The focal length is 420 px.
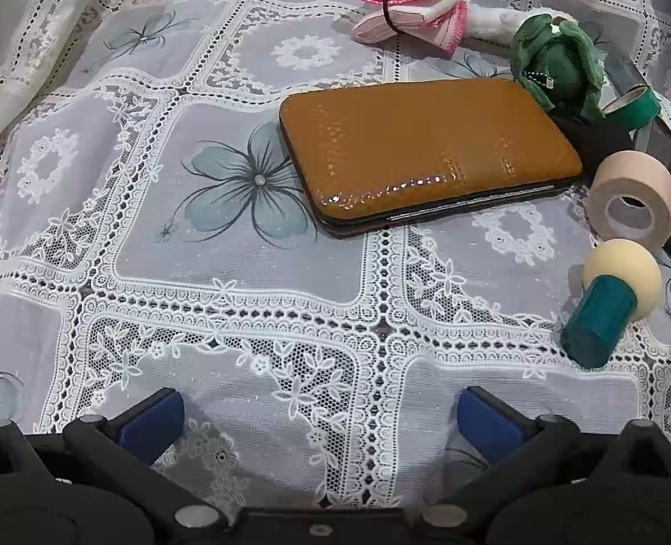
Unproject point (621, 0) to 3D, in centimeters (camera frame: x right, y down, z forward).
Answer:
(27.4, -26.3, 26.1)

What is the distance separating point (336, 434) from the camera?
0.425 ft

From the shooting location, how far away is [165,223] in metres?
0.170

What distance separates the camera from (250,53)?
24.6 cm

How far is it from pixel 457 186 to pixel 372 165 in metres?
0.038

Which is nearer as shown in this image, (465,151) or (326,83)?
(465,151)

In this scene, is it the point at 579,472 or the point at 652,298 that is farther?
the point at 652,298

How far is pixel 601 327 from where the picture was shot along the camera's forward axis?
133 millimetres

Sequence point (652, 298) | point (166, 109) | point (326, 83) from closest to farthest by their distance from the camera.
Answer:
point (652, 298) → point (166, 109) → point (326, 83)

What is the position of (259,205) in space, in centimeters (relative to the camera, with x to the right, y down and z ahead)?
(-3.3, -2.9, 17.7)

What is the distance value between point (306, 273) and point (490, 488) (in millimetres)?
111

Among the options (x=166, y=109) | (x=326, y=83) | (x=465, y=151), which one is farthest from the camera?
(x=326, y=83)

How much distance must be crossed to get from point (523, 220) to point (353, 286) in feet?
0.306

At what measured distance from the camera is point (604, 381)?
14.0cm

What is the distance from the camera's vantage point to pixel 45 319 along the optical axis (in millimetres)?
149

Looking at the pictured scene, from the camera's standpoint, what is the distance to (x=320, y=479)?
0.401ft

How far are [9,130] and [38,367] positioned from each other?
16.6 cm

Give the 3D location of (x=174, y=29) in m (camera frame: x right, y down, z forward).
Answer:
(-0.117, -0.181, 0.254)

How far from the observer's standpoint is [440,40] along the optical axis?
252 millimetres

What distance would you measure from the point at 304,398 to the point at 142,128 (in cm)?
16.4

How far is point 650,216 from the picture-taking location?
158 millimetres

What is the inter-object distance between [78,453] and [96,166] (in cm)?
16.0

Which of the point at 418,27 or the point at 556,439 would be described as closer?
the point at 556,439
